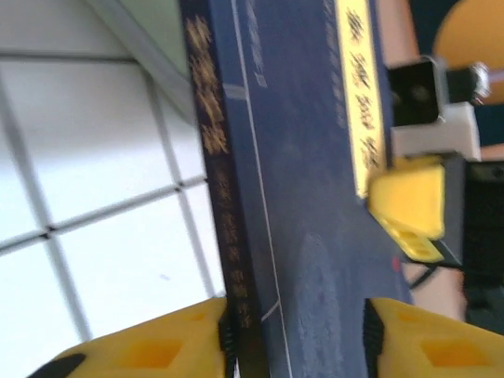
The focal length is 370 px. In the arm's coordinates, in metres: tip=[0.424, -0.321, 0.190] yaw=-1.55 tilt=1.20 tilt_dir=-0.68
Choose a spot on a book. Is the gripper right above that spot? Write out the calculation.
Book: pixel (282, 30)
Spot straight below the gripper: (284, 315)
Offset right in the picture ≈ -0.013 m
Offset up in the picture ≈ 0.079 m
Picture right, in the arm's axes = (cos(yaw), sin(yaw)) = (cos(-1.55), sin(-1.55)) = (0.021, -1.000)
Picture up, in the arm's axes = (-sin(yaw), cos(yaw)) = (1.000, 0.021)
Move = offset right * picture right + offset up * picture up = -0.013 * (0.021, -1.000) + 0.079 * (1.000, 0.021) = (0.079, 0.015) m
Goal = tip + move = (0.424, -0.321) + (0.079, 0.015) = (0.503, -0.306) m
Distance to move = sqrt(0.079^2 + 0.015^2) = 0.080 m
Lined up (within 0.02 m)? 0.080 >= 0.02, so no
